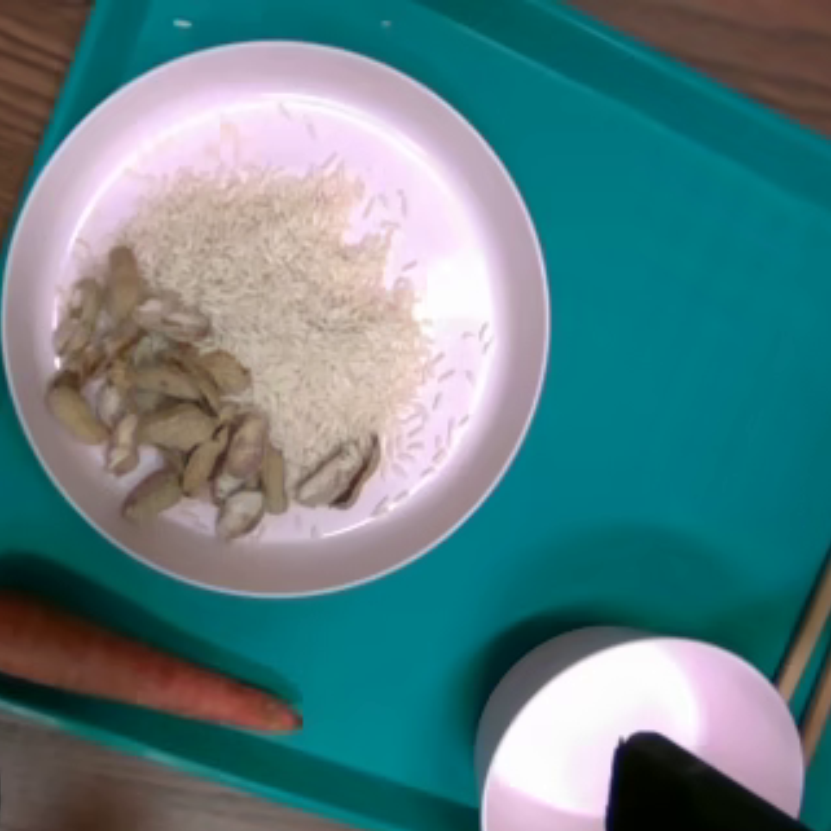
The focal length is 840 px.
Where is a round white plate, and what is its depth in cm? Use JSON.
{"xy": [288, 104], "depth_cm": 28.7}
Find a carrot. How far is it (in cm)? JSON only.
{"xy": [29, 638], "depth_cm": 28.6}
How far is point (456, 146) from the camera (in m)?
0.287
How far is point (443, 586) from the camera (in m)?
0.327
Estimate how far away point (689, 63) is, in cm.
30.9
